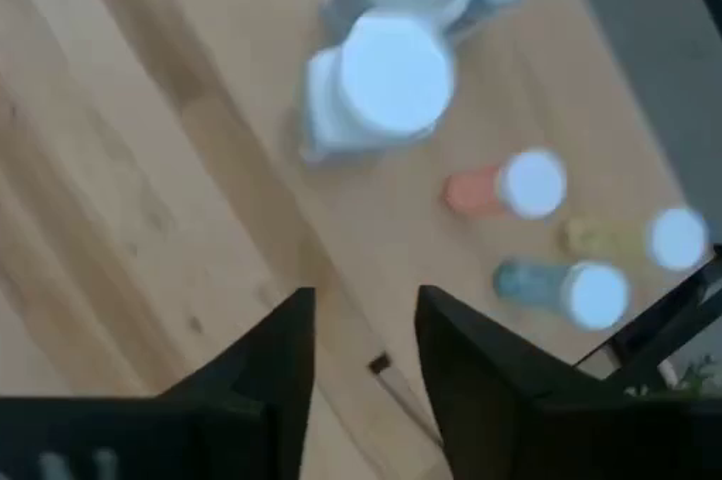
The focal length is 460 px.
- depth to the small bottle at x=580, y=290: 0.19 metres
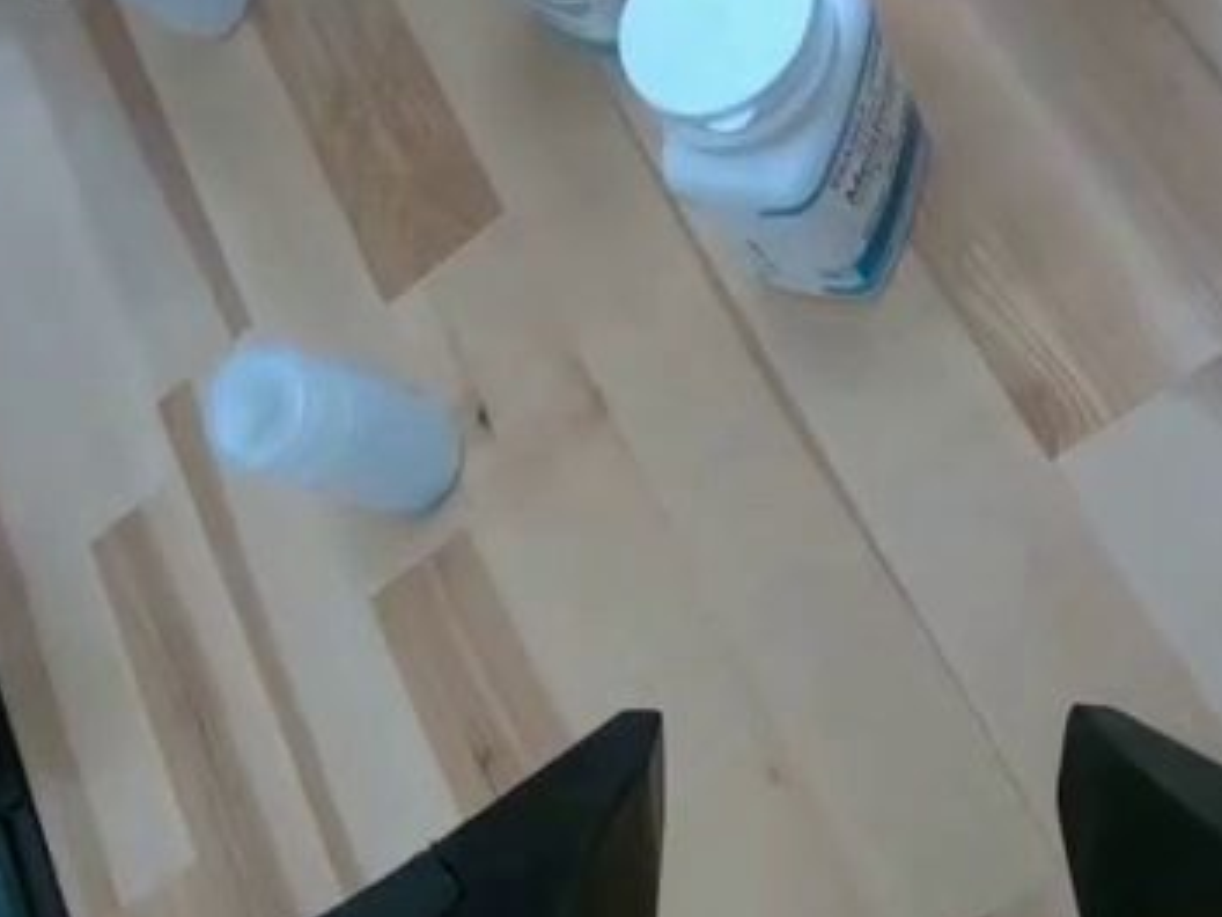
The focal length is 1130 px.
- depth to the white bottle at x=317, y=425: 0.27 metres
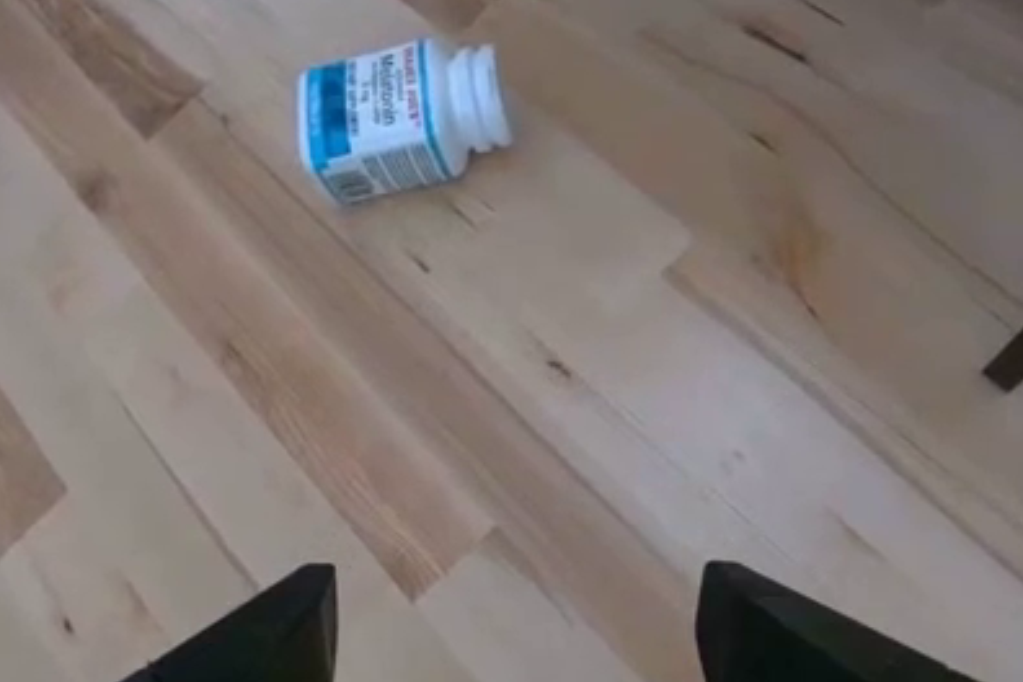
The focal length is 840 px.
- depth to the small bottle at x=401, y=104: 0.33 metres
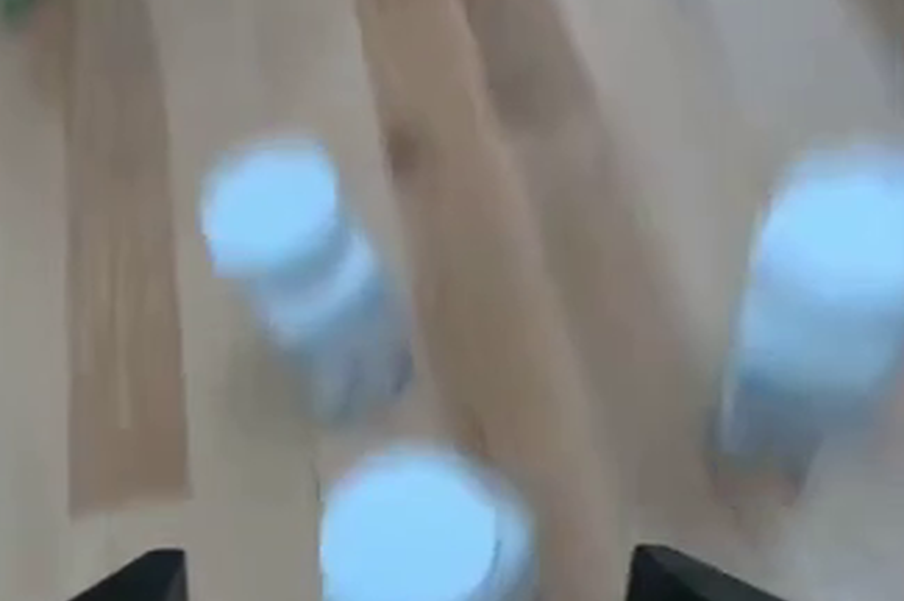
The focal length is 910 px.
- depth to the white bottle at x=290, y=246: 0.23 metres
